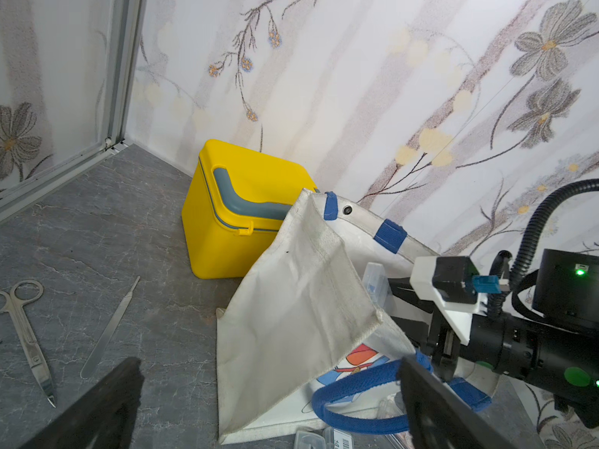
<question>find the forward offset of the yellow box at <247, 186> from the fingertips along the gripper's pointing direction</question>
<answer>Measured along the approach axis, the fingertips are short of the yellow box at <247, 186> by 27.1 cm.</answer>
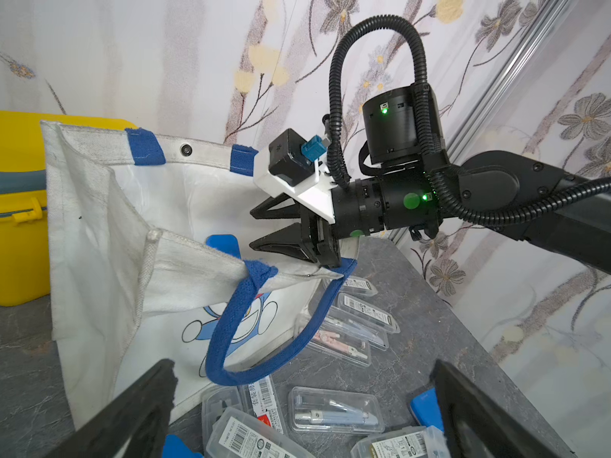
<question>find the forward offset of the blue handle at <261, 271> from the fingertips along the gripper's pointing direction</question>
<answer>Measured along the approach axis, the fingertips are short of the blue handle at <261, 271> by 8.6 cm.</answer>
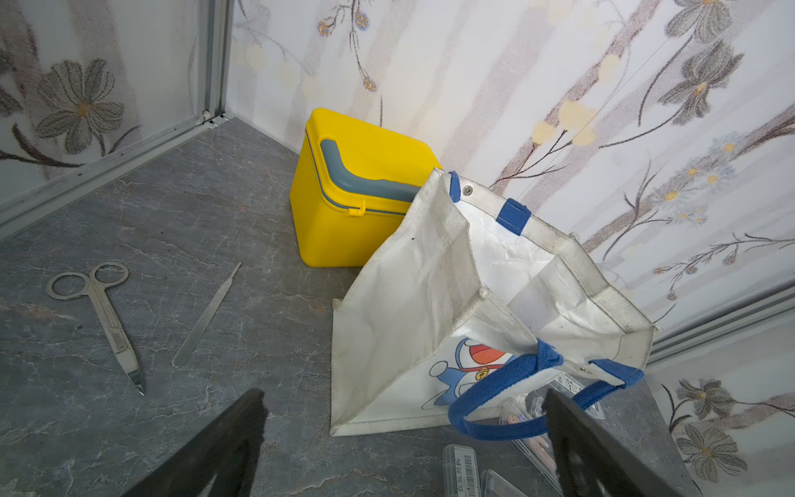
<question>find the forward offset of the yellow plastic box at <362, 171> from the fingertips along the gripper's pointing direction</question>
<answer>Measured along the approach axis, the fingertips are short of the yellow plastic box at <362, 171> by 26.5 cm.</answer>
